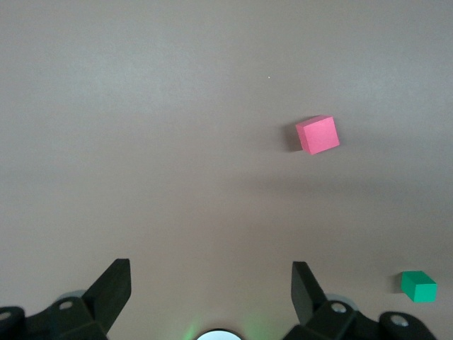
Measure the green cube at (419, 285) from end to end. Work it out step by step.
Physical size: about 7.0 cm
Endpoints: (419, 271), (419, 302)
Size in the image = 302 - 271 = 31 px
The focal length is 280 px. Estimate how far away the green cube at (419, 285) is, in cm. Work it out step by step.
Distance = focal length * physical size / size in the image = 280 * 7.0 / 31 = 63.2 cm
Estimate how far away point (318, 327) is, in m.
0.091
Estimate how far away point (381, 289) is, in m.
0.689
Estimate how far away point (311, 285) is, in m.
0.124
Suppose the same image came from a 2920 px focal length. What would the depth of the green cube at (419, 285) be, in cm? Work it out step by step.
Distance = focal length * physical size / size in the image = 2920 * 7.0 / 31 = 659.4 cm
